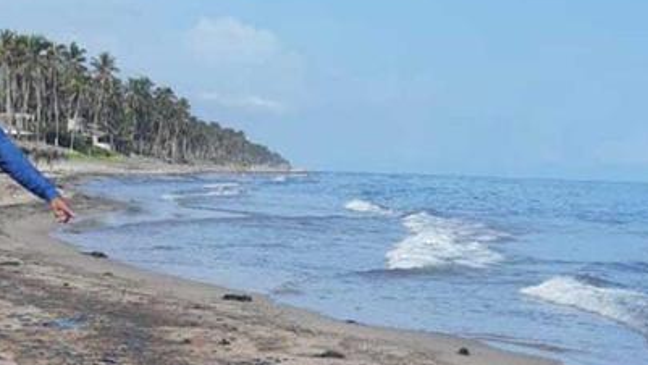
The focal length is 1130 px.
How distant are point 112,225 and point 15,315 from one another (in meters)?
22.1

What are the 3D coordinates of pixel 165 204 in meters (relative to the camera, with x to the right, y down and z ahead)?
(-7.12, 0.98, 50.67)

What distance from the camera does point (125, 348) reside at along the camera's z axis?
989 centimetres

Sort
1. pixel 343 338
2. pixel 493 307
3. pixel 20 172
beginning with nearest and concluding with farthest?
1. pixel 20 172
2. pixel 343 338
3. pixel 493 307

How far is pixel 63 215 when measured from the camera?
21.2ft

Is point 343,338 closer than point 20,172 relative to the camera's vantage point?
No

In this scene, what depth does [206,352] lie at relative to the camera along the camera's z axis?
10.2 metres

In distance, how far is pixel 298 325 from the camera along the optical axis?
13539mm

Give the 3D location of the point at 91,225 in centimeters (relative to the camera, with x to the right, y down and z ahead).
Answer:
(-675, 124, 3244)

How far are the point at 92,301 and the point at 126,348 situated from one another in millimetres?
3620

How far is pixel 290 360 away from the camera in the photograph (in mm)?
10224

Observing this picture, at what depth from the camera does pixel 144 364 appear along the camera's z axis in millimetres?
9125

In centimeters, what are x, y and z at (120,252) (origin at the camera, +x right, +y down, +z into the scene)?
(-435, 150, 2395)

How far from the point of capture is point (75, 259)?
797 inches

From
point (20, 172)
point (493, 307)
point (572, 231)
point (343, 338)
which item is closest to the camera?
point (20, 172)

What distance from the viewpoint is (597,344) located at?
48.7 ft

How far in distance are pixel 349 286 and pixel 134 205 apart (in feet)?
89.8

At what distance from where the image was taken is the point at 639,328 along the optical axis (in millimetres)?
16664

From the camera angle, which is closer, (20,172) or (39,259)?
(20,172)

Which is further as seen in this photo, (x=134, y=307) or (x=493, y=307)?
(x=493, y=307)

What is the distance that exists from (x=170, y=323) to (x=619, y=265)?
1913cm

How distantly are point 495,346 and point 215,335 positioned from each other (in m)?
4.01

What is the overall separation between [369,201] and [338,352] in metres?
62.9
